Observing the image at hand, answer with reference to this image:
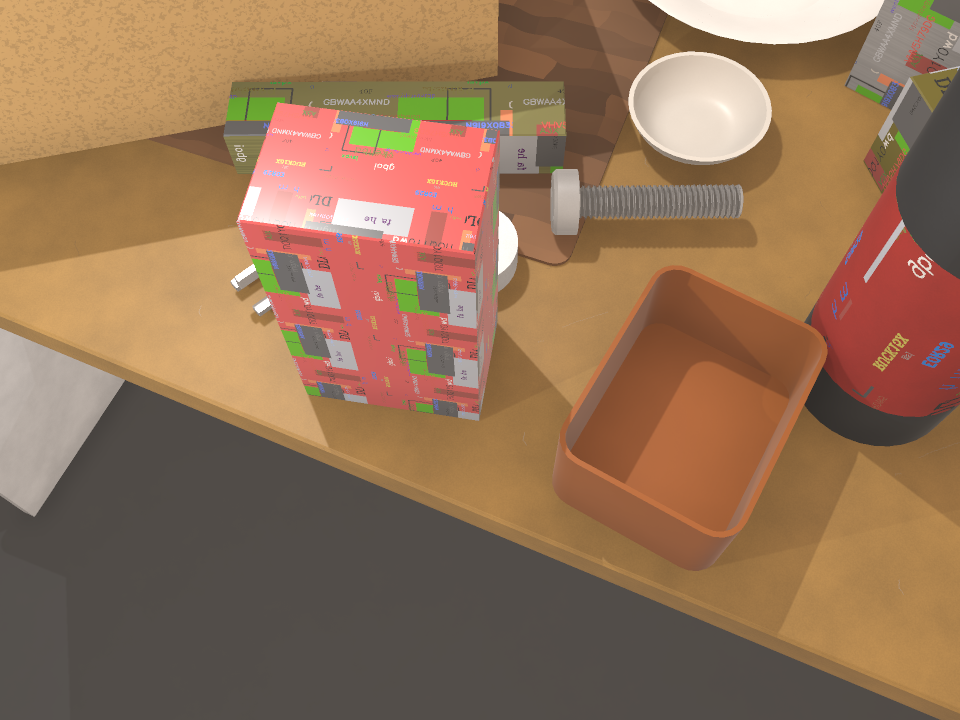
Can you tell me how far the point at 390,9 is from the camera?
553 millimetres

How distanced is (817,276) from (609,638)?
919 mm

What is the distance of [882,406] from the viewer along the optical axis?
0.466 meters

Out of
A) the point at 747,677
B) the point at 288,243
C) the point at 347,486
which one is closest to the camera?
the point at 288,243

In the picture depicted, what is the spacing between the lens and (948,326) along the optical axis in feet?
1.295

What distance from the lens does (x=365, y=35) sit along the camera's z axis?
56.6 cm

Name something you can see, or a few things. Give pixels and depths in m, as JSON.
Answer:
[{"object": "box", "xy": [379, 254], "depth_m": 0.378}, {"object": "bowl", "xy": [699, 107], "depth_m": 0.605}]

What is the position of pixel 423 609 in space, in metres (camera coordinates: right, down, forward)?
(-0.082, 0.363, 1.376)

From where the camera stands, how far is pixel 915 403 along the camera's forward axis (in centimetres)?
45.5

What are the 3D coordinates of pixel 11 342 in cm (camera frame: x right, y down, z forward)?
(-61.9, -2.3, 125.0)

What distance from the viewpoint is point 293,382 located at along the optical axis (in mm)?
525

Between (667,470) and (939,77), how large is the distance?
26.6 cm

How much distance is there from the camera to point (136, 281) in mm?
555

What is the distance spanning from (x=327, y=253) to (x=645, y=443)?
0.692 ft

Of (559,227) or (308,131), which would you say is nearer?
(308,131)

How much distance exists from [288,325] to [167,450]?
112.9 cm

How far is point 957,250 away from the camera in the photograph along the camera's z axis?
0.361 m

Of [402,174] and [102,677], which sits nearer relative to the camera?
[402,174]
